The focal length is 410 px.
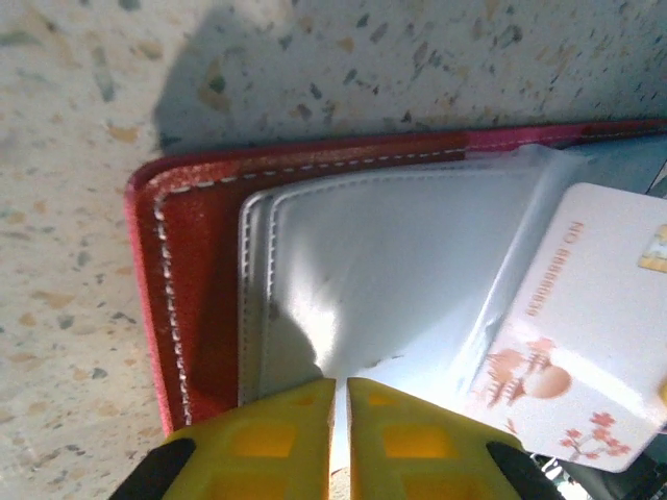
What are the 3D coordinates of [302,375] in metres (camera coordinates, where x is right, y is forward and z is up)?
(-0.006, 0.083, -0.026)

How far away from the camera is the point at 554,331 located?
0.109m

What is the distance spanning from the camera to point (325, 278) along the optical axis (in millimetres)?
72

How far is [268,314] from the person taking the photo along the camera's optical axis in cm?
6.9

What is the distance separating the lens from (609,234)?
0.095 metres

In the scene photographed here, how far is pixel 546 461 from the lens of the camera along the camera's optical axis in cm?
37.1

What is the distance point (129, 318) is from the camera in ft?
0.200

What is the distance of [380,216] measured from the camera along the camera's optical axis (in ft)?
0.233

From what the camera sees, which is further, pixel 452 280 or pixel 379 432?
pixel 452 280

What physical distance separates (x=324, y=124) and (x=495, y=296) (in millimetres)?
74

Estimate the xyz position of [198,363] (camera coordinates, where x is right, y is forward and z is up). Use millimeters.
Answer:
(-23, 68, -19)

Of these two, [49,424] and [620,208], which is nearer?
[49,424]

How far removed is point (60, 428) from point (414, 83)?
0.263 ft

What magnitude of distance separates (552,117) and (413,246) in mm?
47

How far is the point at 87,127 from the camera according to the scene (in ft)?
0.145

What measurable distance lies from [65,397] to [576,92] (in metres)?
0.117

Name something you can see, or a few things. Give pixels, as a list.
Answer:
- white credit card [584, 333]
